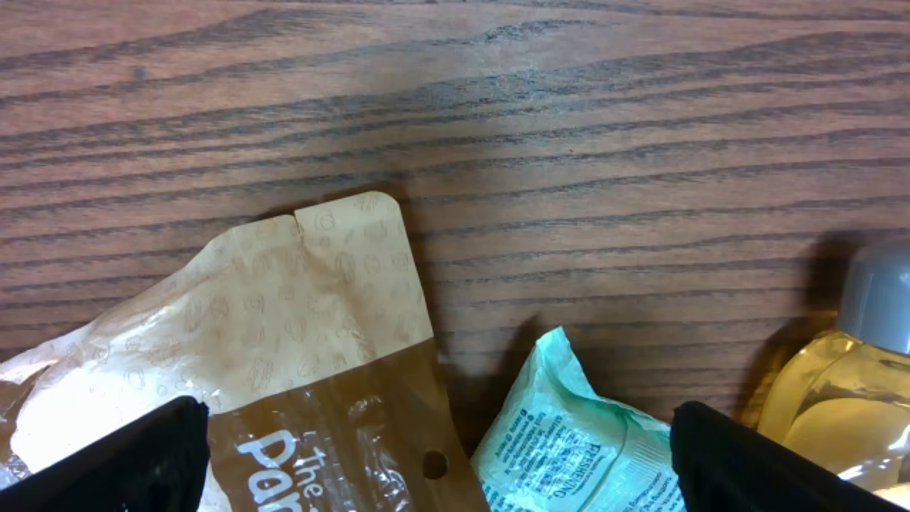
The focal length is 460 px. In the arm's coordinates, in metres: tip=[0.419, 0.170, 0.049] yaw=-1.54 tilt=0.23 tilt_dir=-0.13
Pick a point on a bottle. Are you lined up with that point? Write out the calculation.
Bottle: pixel (835, 413)
Where the gripper would land: (444, 329)
Offset right in the image ≈ 0.106 m
Offset up in the image ≈ -0.013 m
Image right, in the arm's axes = (cos(yaw), sin(yaw)) = (cos(-1.54), sin(-1.54)) = (0.031, -1.000)
Image up, in the arm's axes = (-sin(yaw), cos(yaw)) = (1.000, 0.031)
Move = offset right · image right + offset up · image up = 0.106 · (0.031, -1.000) + (-0.013) · (1.000, 0.031) = (-0.010, -0.106) m
Goal = tip + move = (0.419, 0.170) + (-0.010, -0.106) = (0.409, 0.064) m
Distance to move = √((-0.010)² + (-0.106)²) = 0.106 m
Lined up (within 0.02 m)? 0.106 ≥ 0.02, so no
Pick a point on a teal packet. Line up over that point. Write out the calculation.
Teal packet: pixel (573, 450)
Where the gripper would land: (444, 329)
Offset right in the image ≈ 0.033 m
Offset up in the image ≈ -0.022 m
Image right, in the arm's axes = (cos(yaw), sin(yaw)) = (cos(-1.54), sin(-1.54)) = (0.031, -1.000)
Image up, in the arm's axes = (-sin(yaw), cos(yaw)) = (1.000, 0.031)
Move = offset right · image right + offset up · image up = 0.033 · (0.031, -1.000) + (-0.022) · (1.000, 0.031) = (-0.021, -0.034) m
Goal = tip + move = (0.419, 0.170) + (-0.021, -0.034) = (0.398, 0.136) m
Distance to move = √((-0.021)² + (-0.034)²) = 0.040 m
Lined up before moving (within 0.02 m)? 0.040 ≥ 0.02, so no
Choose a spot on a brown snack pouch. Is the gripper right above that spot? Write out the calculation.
Brown snack pouch: pixel (282, 332)
Where the gripper would land: (444, 329)
Offset right in the image ≈ -0.043 m
Offset up in the image ≈ 0.009 m
Image right, in the arm's axes = (cos(yaw), sin(yaw)) = (cos(-1.54), sin(-1.54)) = (0.031, -1.000)
Image up, in the arm's axes = (-sin(yaw), cos(yaw)) = (1.000, 0.031)
Move = offset right · image right + offset up · image up = -0.043 · (0.031, -1.000) + 0.009 · (1.000, 0.031) = (0.008, 0.043) m
Goal = tip + move = (0.419, 0.170) + (0.008, 0.043) = (0.427, 0.213) m
Distance to move = √(0.008² + 0.043²) = 0.044 m
Lined up (within 0.02 m)? 0.044 ≥ 0.02, so no
